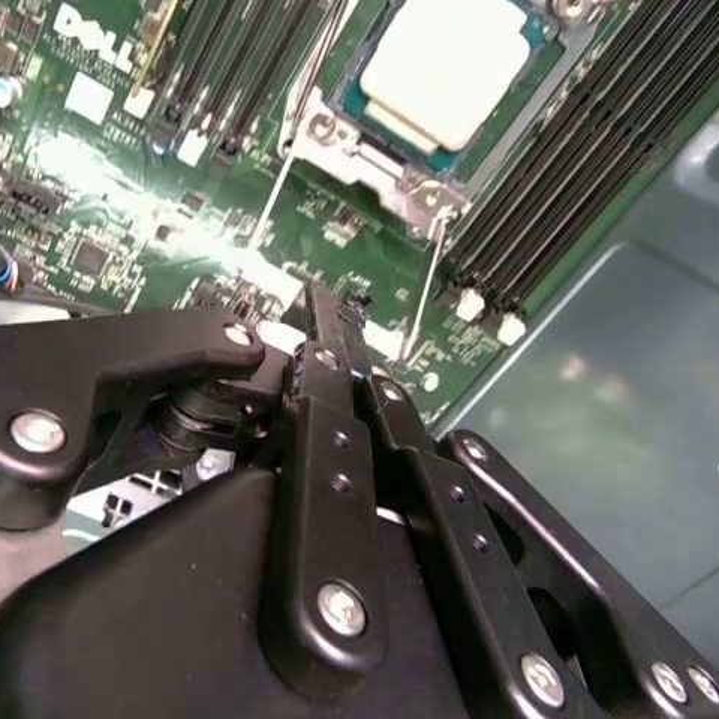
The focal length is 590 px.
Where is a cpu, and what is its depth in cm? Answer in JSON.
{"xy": [448, 68], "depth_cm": 18.6}
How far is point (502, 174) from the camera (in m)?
0.211
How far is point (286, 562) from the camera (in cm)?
6.6
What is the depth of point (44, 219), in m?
0.218
